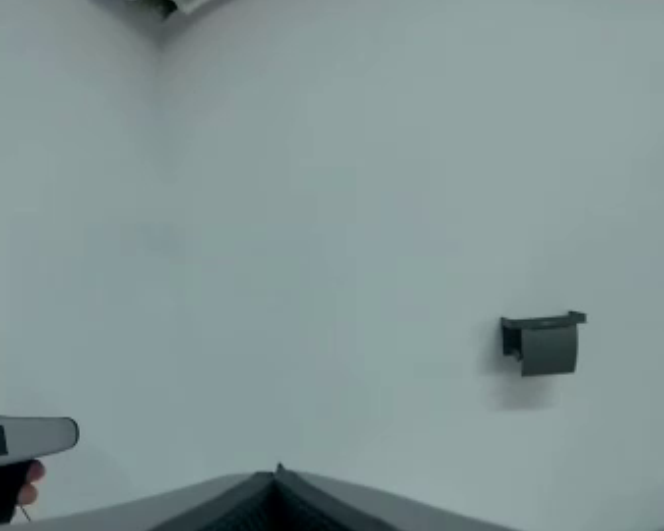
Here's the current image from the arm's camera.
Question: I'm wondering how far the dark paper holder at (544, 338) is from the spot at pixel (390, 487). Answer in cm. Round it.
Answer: 58 centimetres

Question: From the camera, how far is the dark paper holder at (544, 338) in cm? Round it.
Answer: 63 centimetres

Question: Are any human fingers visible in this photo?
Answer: Yes, at the left edge.

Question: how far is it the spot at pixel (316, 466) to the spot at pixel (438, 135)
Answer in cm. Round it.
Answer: 102 centimetres

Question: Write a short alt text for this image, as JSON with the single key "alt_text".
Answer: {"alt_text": "Plain pale wall with a dark paper holder mounted on the right, seen from a gripper camera"}

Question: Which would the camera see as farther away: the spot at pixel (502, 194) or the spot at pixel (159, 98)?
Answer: the spot at pixel (159, 98)

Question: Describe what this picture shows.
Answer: A dark toilet-paper-style holder is mounted on a plain pale wall, with part of a gripper along the bottom edge, fingers by a grey object at the left, and a bit of something green and white at the top.

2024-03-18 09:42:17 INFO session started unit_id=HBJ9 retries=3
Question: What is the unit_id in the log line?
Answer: HBJ9

